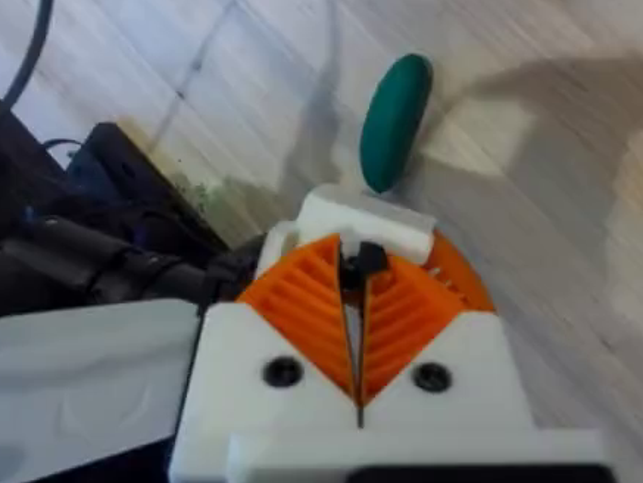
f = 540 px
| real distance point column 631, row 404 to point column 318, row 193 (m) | 0.286 |
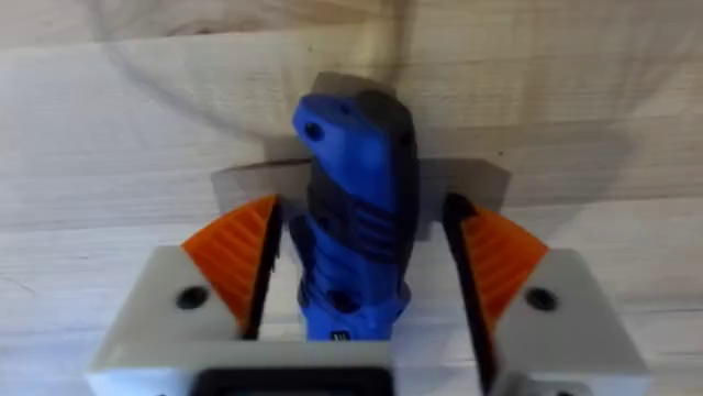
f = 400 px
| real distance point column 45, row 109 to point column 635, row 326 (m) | 0.349 |
